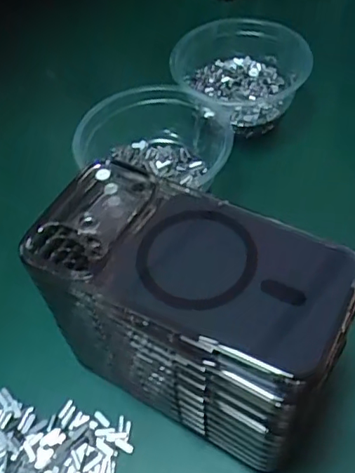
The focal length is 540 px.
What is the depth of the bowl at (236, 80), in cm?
45.1
